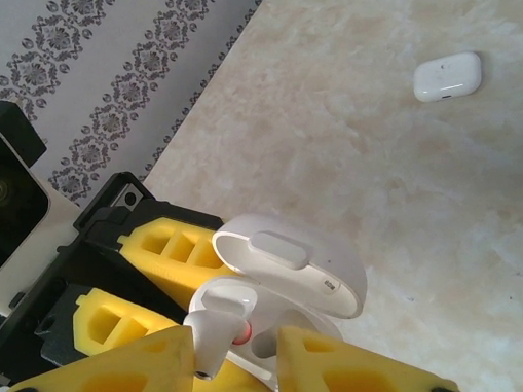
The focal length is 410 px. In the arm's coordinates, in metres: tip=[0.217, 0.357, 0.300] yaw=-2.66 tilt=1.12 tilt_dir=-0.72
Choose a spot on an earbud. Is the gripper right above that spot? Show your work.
Earbud: at (216, 328)
Going straight down, the gripper lands at: (242, 347)
Gap right in the image ≈ -0.005 m
Gap up in the image ≈ 0.005 m
Image right, in the arm's axes = (cos(yaw), sin(yaw)) = (cos(-2.66), sin(-2.66)) = (-0.886, -0.463)
Image up, in the arm's axes = (-sin(yaw), cos(yaw)) = (0.463, -0.886)
Move = gap right · image right + gap up · image up = -0.005 · (-0.886, -0.463) + 0.005 · (0.463, -0.886) = (0.007, -0.002) m
Target = tip + move = (0.217, 0.357) + (0.007, -0.002) = (0.224, 0.355) m
Distance to move = √(0.007² + (-0.002)²) = 0.007 m
Lined up (within 0.02 m)? 0.007 < 0.02, so yes
